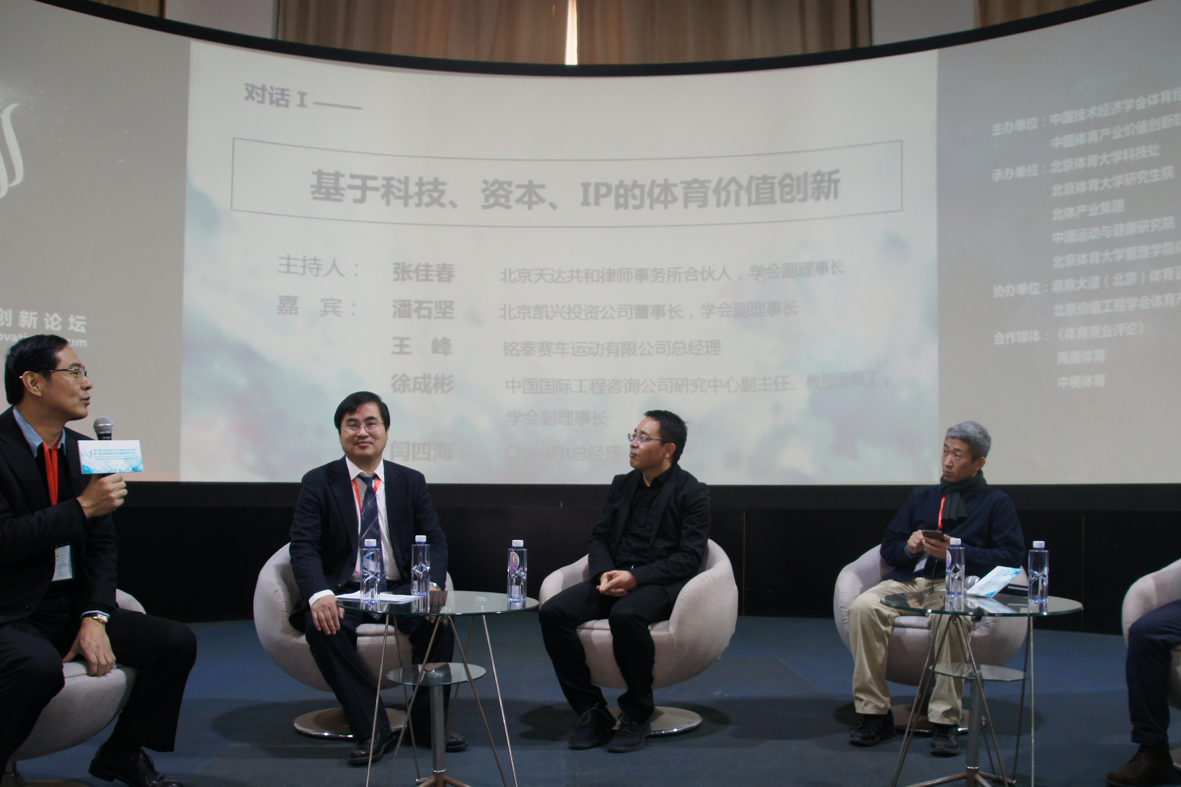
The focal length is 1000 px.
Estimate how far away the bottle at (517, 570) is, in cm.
296.9
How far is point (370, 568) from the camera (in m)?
2.909
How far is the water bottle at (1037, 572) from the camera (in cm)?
298.9
